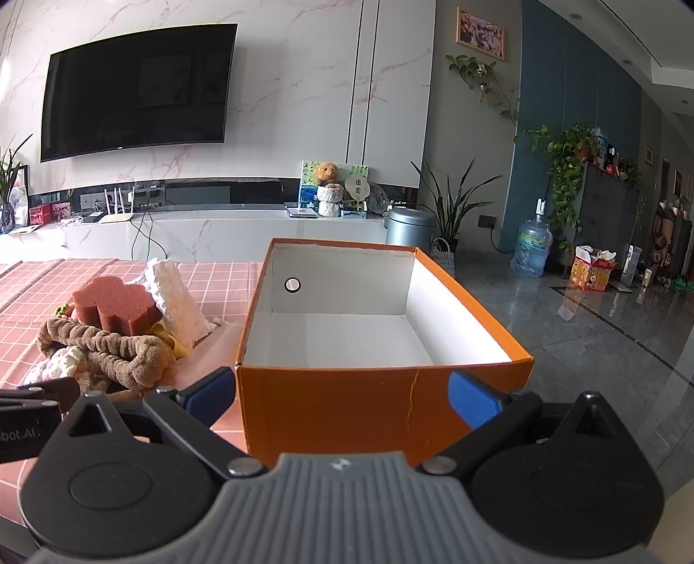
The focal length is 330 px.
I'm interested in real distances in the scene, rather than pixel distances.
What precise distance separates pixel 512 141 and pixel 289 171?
161.5 centimetres

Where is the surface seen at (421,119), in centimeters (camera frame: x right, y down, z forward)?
(45.8, -100.1, 182.7)

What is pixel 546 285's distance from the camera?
2.07 metres

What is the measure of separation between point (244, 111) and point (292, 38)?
20.12 inches

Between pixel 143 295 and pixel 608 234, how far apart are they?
3.30 m

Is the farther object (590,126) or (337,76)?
(590,126)

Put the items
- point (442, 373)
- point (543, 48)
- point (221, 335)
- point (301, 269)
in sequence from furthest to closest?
point (543, 48) > point (301, 269) > point (221, 335) > point (442, 373)

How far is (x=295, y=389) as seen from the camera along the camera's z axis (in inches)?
6.86

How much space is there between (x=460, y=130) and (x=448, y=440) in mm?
2181

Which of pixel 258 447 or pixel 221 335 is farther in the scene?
pixel 221 335

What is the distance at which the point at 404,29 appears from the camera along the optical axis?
61.70 inches

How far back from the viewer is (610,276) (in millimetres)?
2513

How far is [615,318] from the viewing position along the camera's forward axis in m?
1.66

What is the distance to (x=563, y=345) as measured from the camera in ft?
4.26

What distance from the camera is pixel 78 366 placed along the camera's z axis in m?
0.25

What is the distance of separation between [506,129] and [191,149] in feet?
6.79

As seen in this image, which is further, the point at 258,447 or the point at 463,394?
the point at 258,447

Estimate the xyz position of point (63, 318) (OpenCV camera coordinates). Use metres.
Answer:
(-0.339, 0.041, 0.286)

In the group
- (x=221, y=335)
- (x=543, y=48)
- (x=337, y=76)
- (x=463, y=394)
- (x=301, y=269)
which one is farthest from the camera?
(x=543, y=48)

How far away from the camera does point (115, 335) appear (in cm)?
27.4

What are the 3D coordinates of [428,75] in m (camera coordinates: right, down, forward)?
(0.507, -1.281, 1.725)

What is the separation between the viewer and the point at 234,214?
162.5 cm

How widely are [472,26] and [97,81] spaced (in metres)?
2.35
